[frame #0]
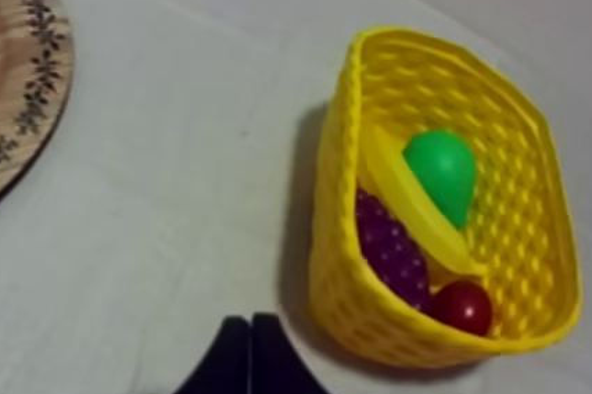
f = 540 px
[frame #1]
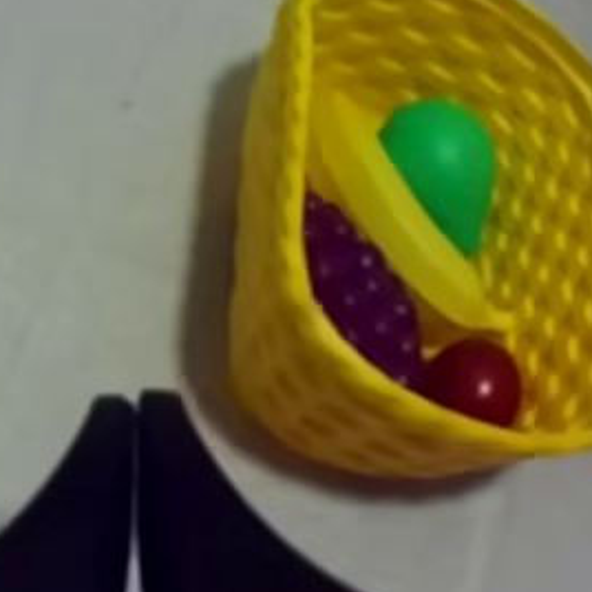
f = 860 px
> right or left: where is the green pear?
right
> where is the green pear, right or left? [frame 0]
right
